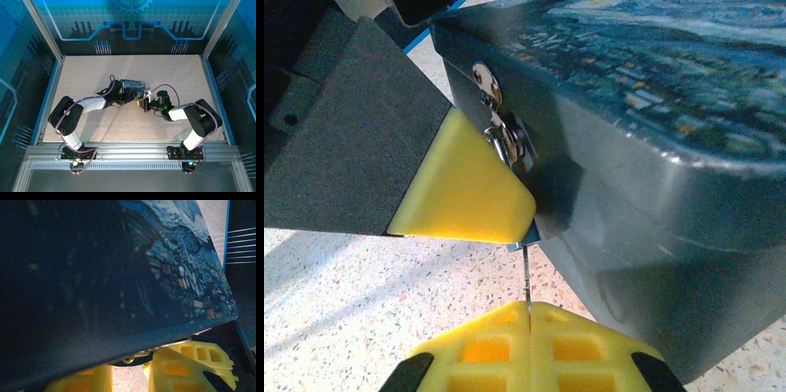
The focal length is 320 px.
- Where along the depth axis is the dark blue painted box at pixel column 655, row 164, counting from the camera, in meters? Return JSON.
- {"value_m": 0.053}
- Tell me how far it is between the padlock at pixel column 510, row 150 and the dark blue painted box at pixel column 655, row 164. In meters, please. Return JSON.
- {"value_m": 0.067}
- What is the direct line distance between pixel column 592, row 306 and pixel column 357, row 319, in meters? Return JSON.
- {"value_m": 0.185}
